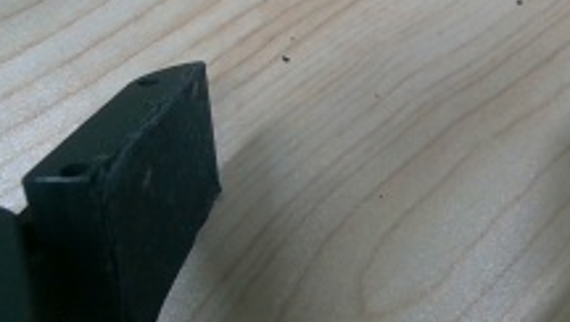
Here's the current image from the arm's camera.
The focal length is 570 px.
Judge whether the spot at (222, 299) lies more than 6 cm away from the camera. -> Yes
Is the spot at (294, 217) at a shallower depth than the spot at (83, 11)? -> Yes
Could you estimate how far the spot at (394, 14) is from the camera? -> Looks like 11.6 cm.
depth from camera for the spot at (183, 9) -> Somewhere near 12.3 cm.
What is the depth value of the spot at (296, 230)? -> Depth: 10.3 cm.
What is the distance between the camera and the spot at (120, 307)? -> It's about 7.4 cm away.
